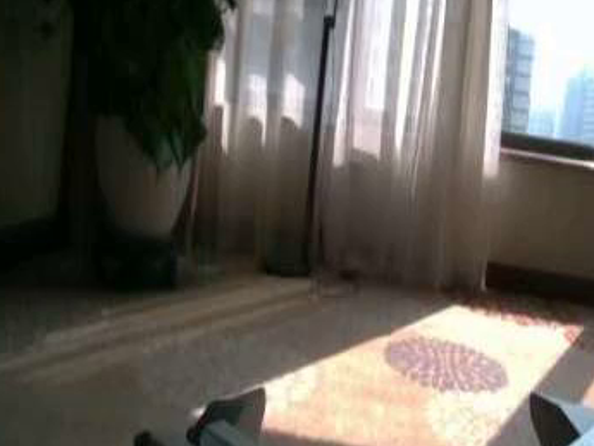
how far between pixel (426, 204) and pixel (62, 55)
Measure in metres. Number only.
1.47

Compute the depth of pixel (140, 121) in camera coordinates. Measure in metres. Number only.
1.77

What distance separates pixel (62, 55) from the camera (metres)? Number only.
2.20

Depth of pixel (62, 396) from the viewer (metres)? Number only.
1.25

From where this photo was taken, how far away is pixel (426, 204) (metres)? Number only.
2.35

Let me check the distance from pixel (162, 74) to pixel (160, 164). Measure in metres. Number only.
0.21

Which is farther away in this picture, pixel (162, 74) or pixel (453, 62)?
pixel (453, 62)

